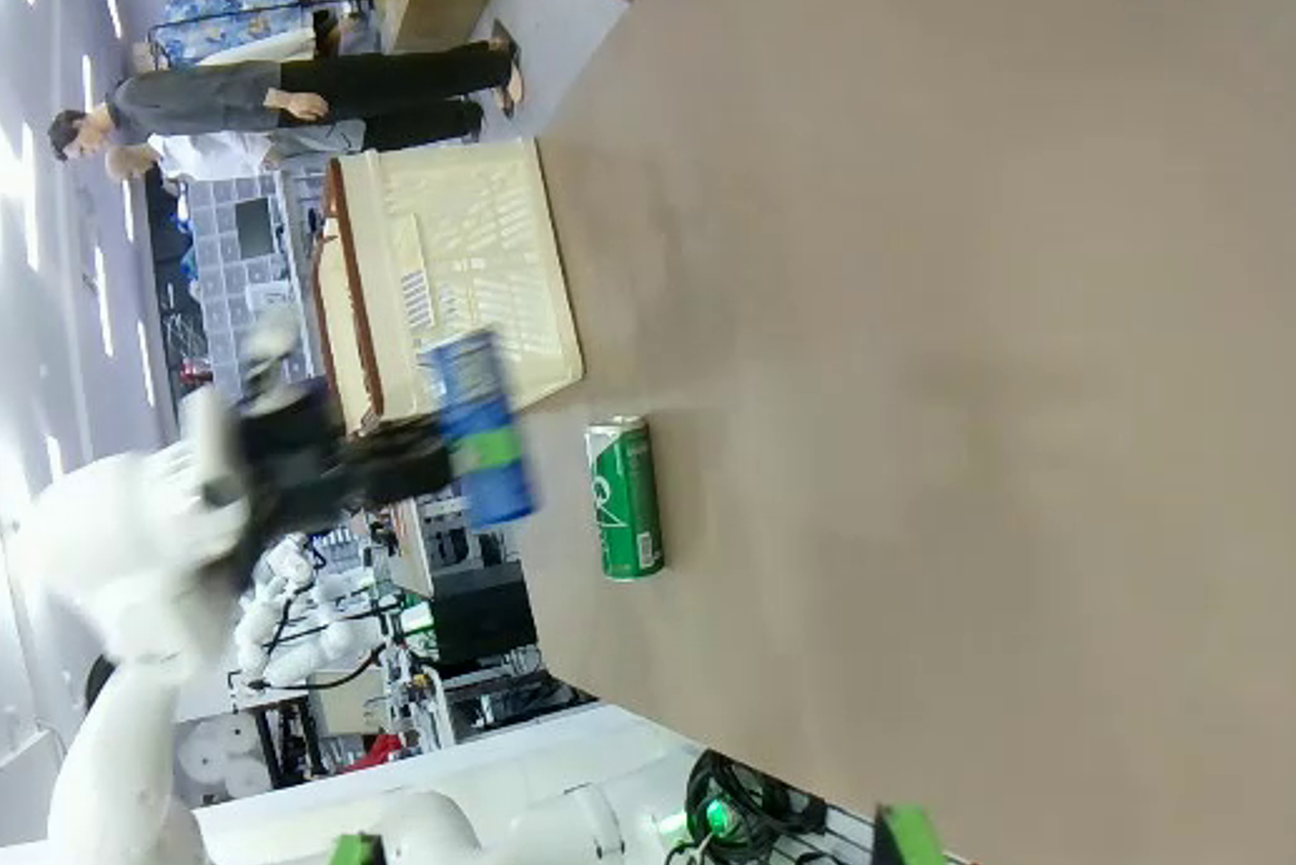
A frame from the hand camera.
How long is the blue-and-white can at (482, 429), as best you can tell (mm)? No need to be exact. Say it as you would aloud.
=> One hundred twenty-six millimetres.
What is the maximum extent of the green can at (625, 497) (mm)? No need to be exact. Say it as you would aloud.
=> One hundred thirty-six millimetres.
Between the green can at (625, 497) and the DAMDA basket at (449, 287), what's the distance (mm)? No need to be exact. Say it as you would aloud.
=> Two hundred sixty millimetres.
